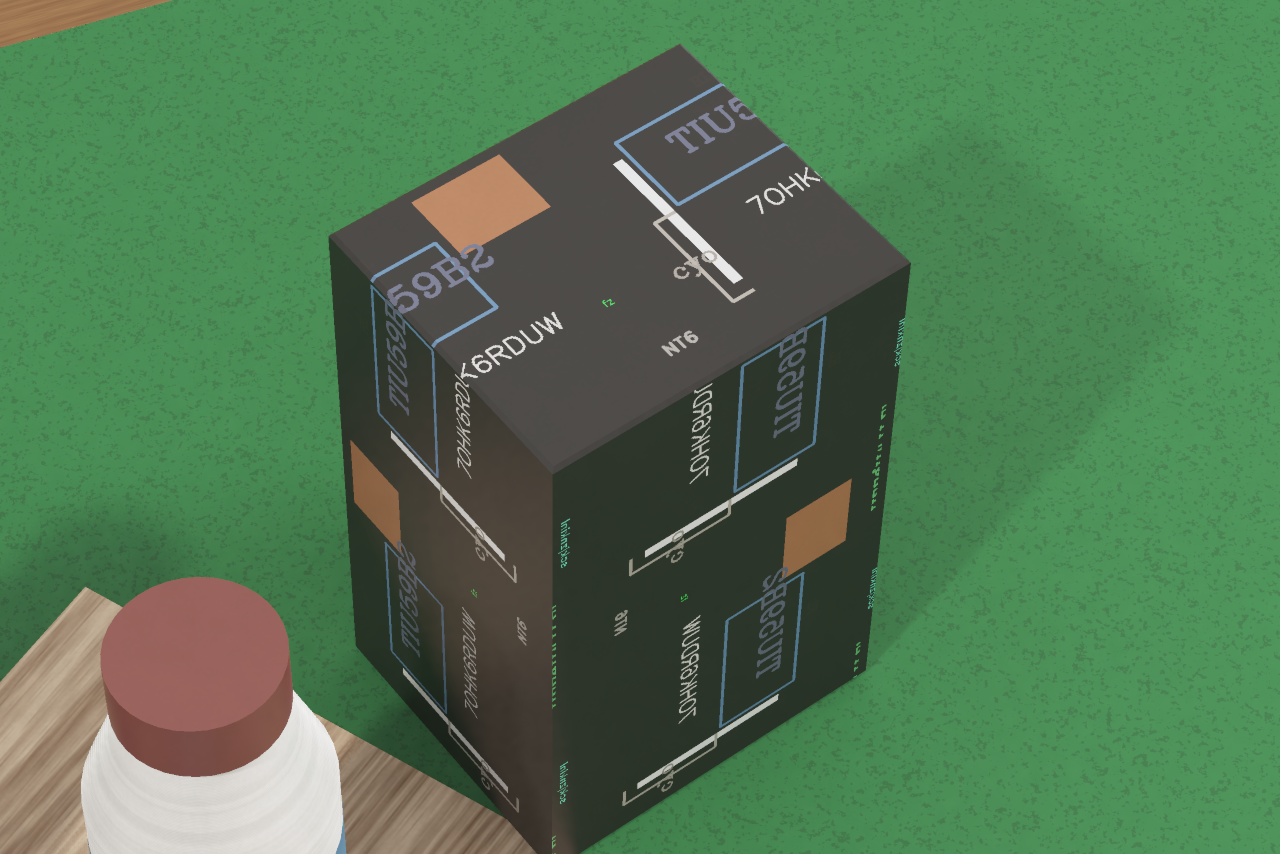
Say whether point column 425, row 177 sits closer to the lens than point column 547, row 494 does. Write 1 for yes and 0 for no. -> 0
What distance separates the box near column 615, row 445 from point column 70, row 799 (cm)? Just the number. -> 16.0
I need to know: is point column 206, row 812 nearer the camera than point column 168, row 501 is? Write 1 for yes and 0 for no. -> 1
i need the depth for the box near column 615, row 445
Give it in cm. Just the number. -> 65.4
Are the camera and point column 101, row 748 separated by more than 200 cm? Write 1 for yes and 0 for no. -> 0
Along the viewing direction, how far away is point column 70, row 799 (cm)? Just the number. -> 75.3
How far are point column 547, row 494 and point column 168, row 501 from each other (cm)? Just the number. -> 16.6
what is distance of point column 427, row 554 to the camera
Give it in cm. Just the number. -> 71.6
